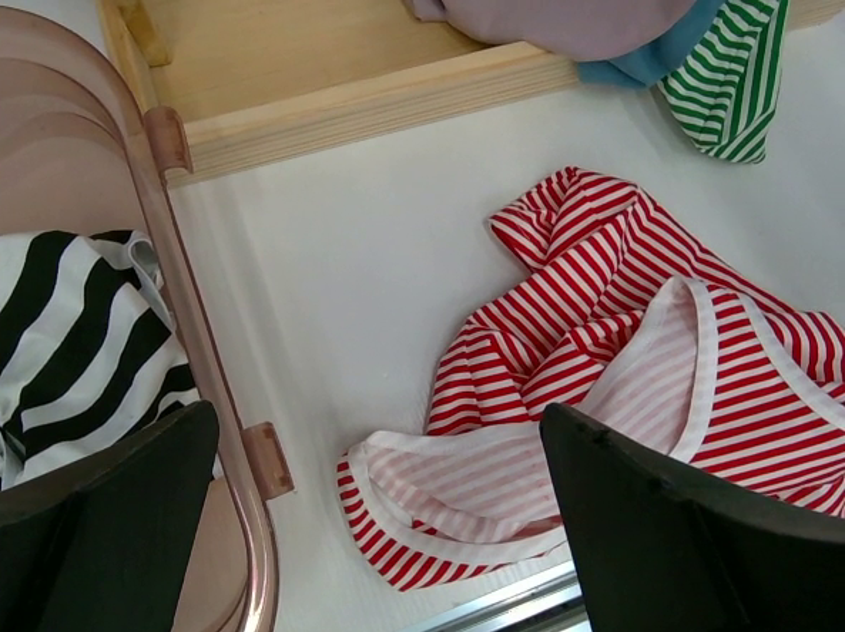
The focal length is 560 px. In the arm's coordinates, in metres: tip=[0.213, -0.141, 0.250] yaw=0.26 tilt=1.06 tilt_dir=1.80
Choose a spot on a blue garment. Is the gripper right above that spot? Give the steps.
Blue garment: pixel (637, 70)
Going straight down, the gripper lands at: (364, 439)
Offset right in the picture ~ 0.188 m
Offset up in the picture ~ 0.260 m
Picture right, in the arm's axes = (cos(yaw), sin(yaw)) = (cos(0.26), sin(0.26)) = (0.966, 0.257)
Picture up, in the arm's axes = (-sin(yaw), cos(yaw)) = (-0.257, 0.966)
Move = offset right * picture right + offset up * picture up = 0.188 * (0.966, 0.257) + 0.260 * (-0.257, 0.966) = (0.115, 0.299) m
Target = tip + move = (0.213, -0.141) + (0.115, 0.299) = (0.328, 0.158) m
Distance to move = sqrt(0.115**2 + 0.299**2) = 0.320 m
Lined up (within 0.02 m)? 0.320 >= 0.02, so no
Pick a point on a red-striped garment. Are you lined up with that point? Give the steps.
Red-striped garment: pixel (723, 377)
Going straight down, the gripper lands at: (364, 439)
Offset right in the picture ~ 0.221 m
Offset up in the picture ~ 0.038 m
Picture right, in the arm's axes = (cos(yaw), sin(yaw)) = (cos(0.26), sin(0.26)) = (0.966, 0.257)
Picture up, in the arm's axes = (-sin(yaw), cos(yaw)) = (-0.257, 0.966)
Move = offset right * picture right + offset up * picture up = 0.221 * (0.966, 0.257) + 0.038 * (-0.257, 0.966) = (0.204, 0.094) m
Target = tip + move = (0.213, -0.141) + (0.204, 0.094) = (0.417, -0.047) m
Distance to move = sqrt(0.204**2 + 0.094**2) = 0.225 m
Lined up (within 0.02 m)? 0.225 >= 0.02, so no
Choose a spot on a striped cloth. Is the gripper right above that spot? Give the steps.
Striped cloth: pixel (723, 91)
Going straight down, the gripper lands at: (364, 439)
Offset right in the picture ~ 0.260 m
Offset up in the picture ~ 0.256 m
Picture right, in the arm's axes = (cos(yaw), sin(yaw)) = (cos(0.26), sin(0.26)) = (0.966, 0.257)
Picture up, in the arm's axes = (-sin(yaw), cos(yaw)) = (-0.257, 0.966)
Move = offset right * picture right + offset up * picture up = 0.260 * (0.966, 0.257) + 0.256 * (-0.257, 0.966) = (0.185, 0.314) m
Target = tip + move = (0.213, -0.141) + (0.185, 0.314) = (0.398, 0.173) m
Distance to move = sqrt(0.185**2 + 0.314**2) = 0.364 m
Lined up (within 0.02 m)? 0.364 >= 0.02, so no
